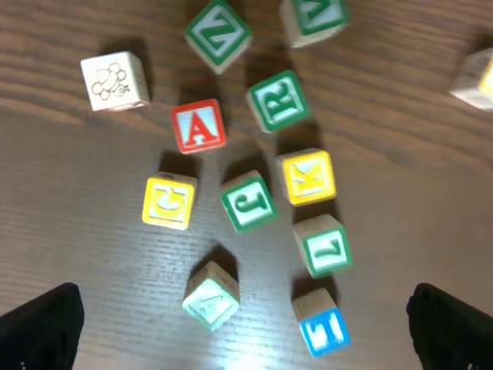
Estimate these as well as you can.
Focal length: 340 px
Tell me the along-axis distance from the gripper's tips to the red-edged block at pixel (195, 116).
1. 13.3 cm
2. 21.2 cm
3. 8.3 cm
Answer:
1
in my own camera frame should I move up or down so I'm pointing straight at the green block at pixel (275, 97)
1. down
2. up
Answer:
2
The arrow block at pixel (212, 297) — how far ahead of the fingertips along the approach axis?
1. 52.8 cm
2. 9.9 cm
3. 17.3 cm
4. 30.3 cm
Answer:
2
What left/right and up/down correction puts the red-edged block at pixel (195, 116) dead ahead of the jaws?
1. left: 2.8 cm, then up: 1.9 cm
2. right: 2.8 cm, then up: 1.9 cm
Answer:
1
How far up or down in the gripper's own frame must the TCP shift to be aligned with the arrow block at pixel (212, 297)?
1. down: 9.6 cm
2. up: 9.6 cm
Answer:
1
